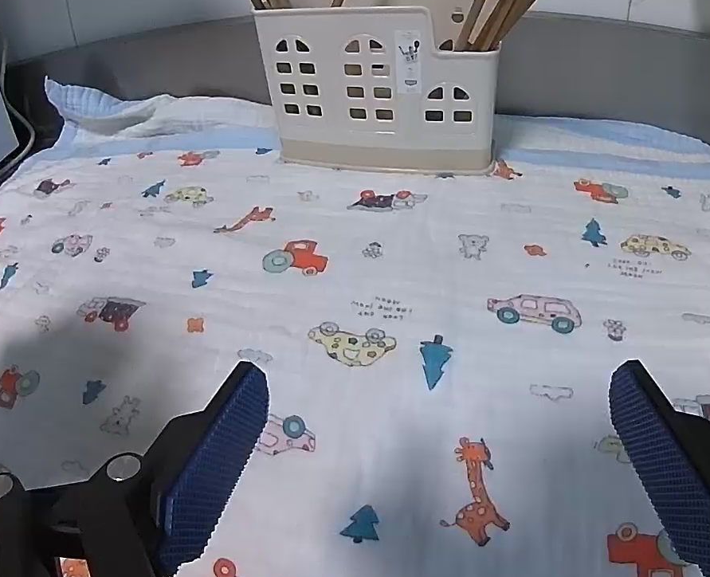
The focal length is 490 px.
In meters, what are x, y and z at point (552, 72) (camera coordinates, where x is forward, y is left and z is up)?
(0.404, -0.183, 0.203)

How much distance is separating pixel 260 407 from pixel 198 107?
17.88 inches

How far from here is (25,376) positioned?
0.906ft

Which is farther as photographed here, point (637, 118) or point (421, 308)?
point (637, 118)

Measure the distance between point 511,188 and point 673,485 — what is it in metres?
0.323

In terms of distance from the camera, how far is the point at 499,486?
0.203 m

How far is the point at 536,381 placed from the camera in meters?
0.240

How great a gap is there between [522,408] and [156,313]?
23.2cm

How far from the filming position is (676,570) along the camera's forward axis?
6.02 inches

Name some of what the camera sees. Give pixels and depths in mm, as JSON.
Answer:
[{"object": "cream utensil holder", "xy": [380, 92], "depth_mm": 352}]

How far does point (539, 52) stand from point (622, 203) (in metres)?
0.171

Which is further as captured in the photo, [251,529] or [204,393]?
[204,393]

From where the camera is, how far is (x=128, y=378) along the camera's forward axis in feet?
0.895

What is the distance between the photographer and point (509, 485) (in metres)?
0.203

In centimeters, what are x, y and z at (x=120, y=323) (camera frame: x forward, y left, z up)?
(30.5, 15.9, -2.7)

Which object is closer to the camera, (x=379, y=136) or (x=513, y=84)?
(x=379, y=136)

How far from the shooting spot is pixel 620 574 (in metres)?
0.160

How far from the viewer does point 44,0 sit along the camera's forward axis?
1.547 ft
